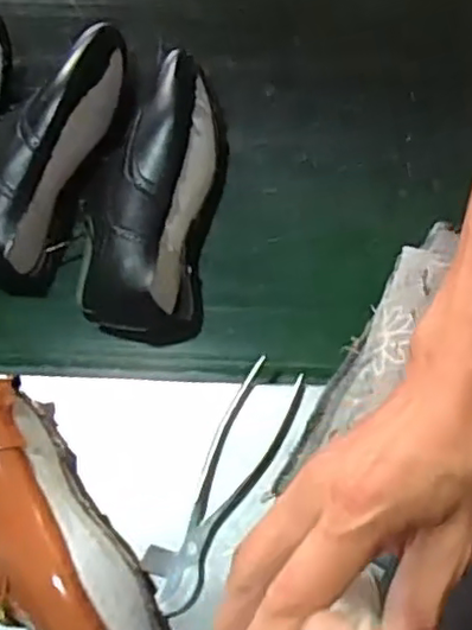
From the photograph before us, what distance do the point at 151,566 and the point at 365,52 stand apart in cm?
51.4

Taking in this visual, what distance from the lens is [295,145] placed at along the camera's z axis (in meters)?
0.690

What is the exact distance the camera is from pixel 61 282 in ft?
2.224

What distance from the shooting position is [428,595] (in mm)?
317

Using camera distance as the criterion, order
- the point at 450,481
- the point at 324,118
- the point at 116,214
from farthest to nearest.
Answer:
the point at 324,118
the point at 116,214
the point at 450,481

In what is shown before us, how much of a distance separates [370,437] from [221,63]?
505 mm

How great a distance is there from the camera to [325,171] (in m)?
0.680

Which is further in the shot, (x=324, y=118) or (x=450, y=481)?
(x=324, y=118)

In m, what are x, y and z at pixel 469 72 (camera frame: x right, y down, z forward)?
(0.237, -0.245, 0.685)

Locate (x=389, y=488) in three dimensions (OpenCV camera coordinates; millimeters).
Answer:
(64, 68, 303)

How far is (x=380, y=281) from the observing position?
0.631 m

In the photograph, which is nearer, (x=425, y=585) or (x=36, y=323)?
(x=425, y=585)

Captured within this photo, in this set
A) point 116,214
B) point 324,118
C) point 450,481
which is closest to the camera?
point 450,481

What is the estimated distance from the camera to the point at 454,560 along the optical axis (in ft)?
1.039

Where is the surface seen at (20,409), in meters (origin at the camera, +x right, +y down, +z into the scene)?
(-0.153, 0.064, 0.565)

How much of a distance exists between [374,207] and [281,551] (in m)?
0.405

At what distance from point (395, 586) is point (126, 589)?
244 millimetres

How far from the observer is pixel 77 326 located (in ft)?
2.162

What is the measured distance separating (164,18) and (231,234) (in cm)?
25.8

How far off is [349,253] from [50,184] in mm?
272

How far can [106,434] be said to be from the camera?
3.765ft

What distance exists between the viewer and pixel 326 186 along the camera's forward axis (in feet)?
2.210

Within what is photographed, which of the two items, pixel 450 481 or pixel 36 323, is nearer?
pixel 450 481
